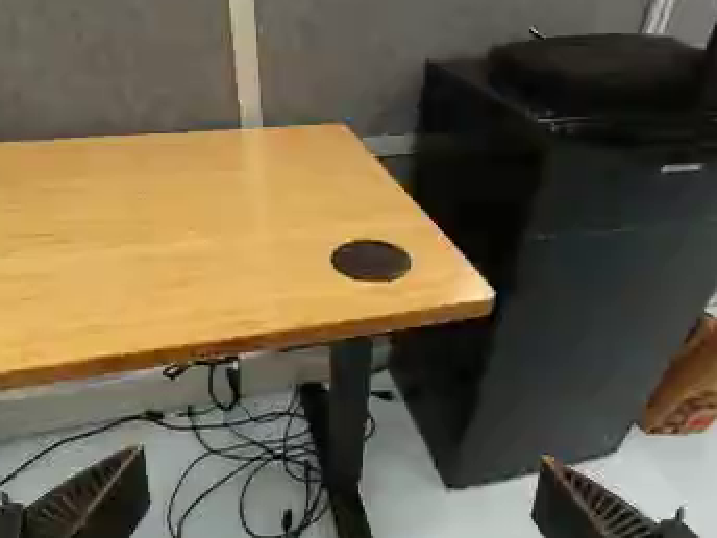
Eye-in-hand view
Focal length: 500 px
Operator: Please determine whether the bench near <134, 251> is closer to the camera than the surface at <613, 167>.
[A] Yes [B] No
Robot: [A] Yes
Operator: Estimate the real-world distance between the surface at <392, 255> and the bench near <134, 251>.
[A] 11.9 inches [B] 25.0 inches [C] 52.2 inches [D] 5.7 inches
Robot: [A] 11.9 inches
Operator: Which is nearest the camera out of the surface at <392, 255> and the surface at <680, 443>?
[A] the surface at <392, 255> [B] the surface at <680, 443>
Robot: [A] the surface at <392, 255>
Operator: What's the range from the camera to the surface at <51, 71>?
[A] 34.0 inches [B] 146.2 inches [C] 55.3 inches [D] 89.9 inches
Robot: [A] 34.0 inches
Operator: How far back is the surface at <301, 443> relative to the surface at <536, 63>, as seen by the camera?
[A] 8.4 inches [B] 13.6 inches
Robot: [B] 13.6 inches
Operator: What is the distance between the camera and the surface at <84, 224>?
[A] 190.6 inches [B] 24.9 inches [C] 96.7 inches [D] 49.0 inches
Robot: [B] 24.9 inches
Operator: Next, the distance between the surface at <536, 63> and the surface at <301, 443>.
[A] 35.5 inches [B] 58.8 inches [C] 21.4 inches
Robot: [A] 35.5 inches
